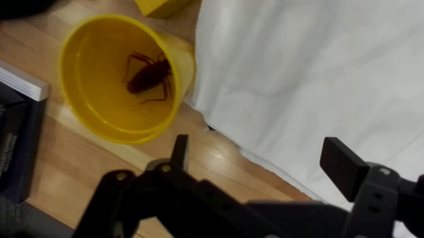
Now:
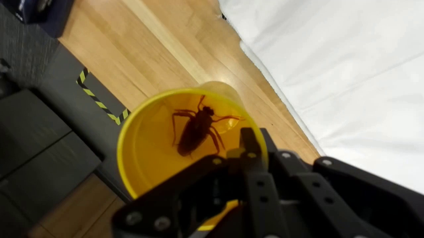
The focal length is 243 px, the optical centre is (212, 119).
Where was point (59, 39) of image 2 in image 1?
[26, 200]
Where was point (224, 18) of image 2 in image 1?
[212, 129]
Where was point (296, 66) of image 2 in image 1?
[314, 157]
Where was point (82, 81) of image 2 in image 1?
hidden
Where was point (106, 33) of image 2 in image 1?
[79, 180]
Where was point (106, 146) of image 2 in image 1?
out of view
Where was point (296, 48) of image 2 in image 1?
[306, 138]
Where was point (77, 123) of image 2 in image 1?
out of view
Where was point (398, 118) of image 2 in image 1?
out of view
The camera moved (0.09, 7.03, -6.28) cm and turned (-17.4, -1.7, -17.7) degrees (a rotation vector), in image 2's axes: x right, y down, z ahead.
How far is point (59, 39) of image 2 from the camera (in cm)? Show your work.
Match in image 1: (26, 200)
Lens distortion: small
Corrected for the turn = (26, 200) rotated by (17.4, 1.7, 17.7) degrees = (36, 68)
Shift in y = 68 - 39 = 29 px
Pixels from centre = 68 - 119 = -51 px
Depth = (focal length · move down - pixels from centre · move ahead) / shift = (243 · 7.03 - (-51) · (-6.28)) / 29 = (1708.29 - 320.28) / 29 = 1388.01 / 29 = 47.9 cm
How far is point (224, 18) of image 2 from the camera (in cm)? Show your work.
Match in image 1: (212, 129)
Lens distortion: small
Corrected for the turn = (212, 129) rotated by (17.4, 1.7, 17.7) degrees = (228, 56)
Shift in y = 56 - 18 = 38 px
Pixels from centre = 56 - 119 = -63 px
Depth = (focal length · move down - pixels from centre · move ahead) / shift = (243 · 7.03 - (-63) · (-6.28)) / 38 = (1708.29 - 395.64) / 38 = 1312.65 / 38 = 34.5 cm
